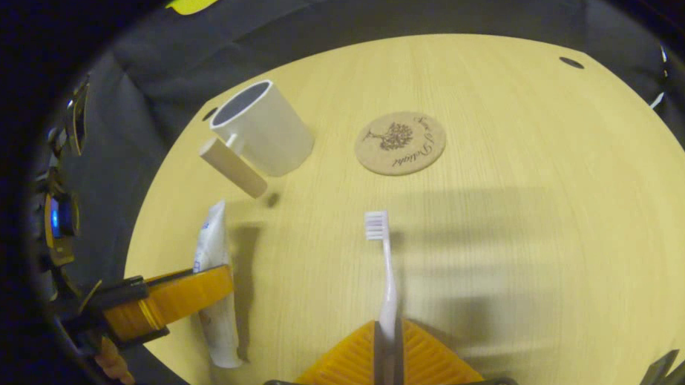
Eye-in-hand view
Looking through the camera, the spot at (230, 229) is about 27 centimeters away.
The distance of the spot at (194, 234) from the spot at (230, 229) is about 9 centimeters.
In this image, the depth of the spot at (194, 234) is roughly 31 centimeters.
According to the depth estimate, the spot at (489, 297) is 13 centimeters from the camera.
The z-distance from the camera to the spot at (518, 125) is 20 centimeters.
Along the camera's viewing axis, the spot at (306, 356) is 16 centimeters out.
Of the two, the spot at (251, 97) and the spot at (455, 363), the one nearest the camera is the spot at (455, 363).
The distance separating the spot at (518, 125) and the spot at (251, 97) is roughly 30 centimeters.
